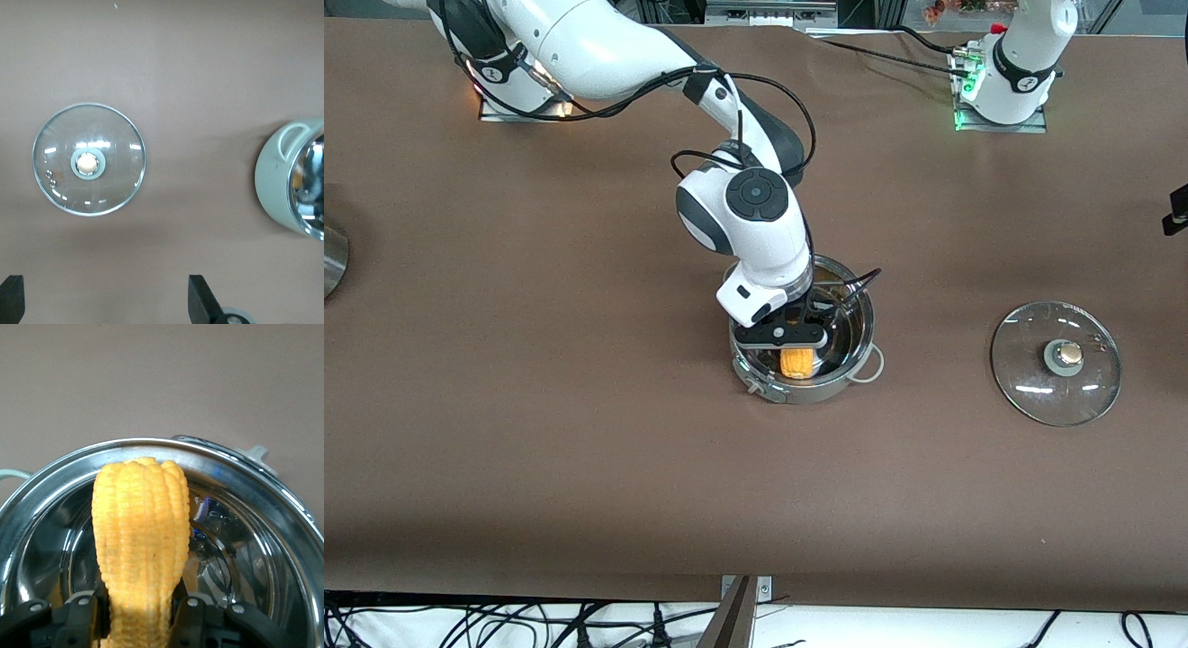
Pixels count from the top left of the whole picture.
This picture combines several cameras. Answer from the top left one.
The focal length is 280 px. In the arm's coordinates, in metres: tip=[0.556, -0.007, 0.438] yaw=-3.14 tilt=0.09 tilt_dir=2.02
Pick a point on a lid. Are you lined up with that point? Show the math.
Lid: at (88, 168)
Where the gripper would land: (111, 169)
Error right in the picture ≈ -0.044 m
Error up in the picture ≈ 0.012 m
Picture right, in the arm's axes = (cos(yaw), sin(yaw)) = (cos(-3.14), sin(-3.14)) = (-1.000, -0.002)
Picture up, in the arm's axes = (-sin(yaw), cos(yaw)) = (0.002, -1.000)
Move = error right × picture right + error up × picture up = -0.044 × (-1.000, -0.002) + 0.012 × (0.002, -1.000) = (0.044, -0.012) m
New position = tip + move = (0.556, -0.007) + (0.044, -0.012) = (0.600, -0.019) m
Distance to move = √(0.044² + (-0.012)²) = 0.046 m
Lined up (within 0.02 m)? 0.046 ≥ 0.02, so no
